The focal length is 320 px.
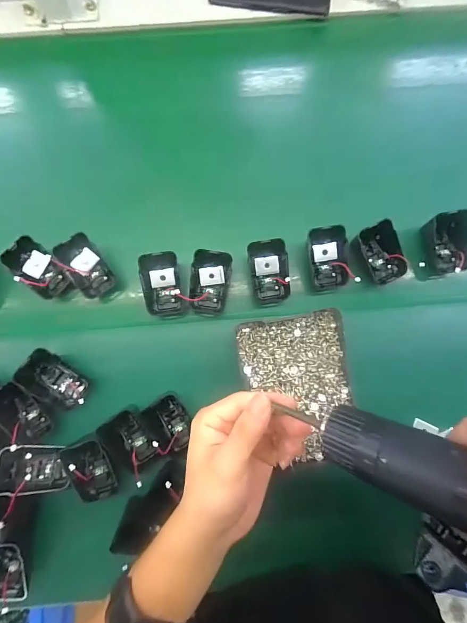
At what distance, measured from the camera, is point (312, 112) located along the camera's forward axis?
0.840 m

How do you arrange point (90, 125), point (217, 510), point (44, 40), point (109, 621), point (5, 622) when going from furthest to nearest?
point (5, 622) > point (90, 125) > point (44, 40) > point (109, 621) > point (217, 510)

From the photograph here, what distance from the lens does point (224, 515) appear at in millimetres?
226

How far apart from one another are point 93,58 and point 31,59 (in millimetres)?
79

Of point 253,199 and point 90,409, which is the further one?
point 253,199

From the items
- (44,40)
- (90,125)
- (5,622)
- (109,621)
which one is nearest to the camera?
(109,621)

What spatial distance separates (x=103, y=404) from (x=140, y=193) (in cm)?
45.5

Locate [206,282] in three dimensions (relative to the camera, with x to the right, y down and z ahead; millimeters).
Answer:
(-31, -34, 377)

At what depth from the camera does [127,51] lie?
44.7 centimetres

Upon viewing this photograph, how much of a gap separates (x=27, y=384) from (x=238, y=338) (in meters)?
0.225

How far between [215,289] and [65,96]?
37.5 centimetres

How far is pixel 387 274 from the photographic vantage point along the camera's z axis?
38.8cm

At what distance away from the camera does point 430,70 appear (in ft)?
1.381

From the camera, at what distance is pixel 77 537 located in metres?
0.408

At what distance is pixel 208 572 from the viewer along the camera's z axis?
0.255 m

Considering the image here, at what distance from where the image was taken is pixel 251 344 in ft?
1.159

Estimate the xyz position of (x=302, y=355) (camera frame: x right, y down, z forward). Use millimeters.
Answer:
(76, 48, 353)

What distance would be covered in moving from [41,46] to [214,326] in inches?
17.02

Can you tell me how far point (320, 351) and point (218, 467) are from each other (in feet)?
0.582

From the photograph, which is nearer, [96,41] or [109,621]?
[109,621]

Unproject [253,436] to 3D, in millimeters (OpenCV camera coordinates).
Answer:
(14, 85, 222)

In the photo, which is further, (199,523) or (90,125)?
(90,125)

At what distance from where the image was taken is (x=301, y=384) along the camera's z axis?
349mm
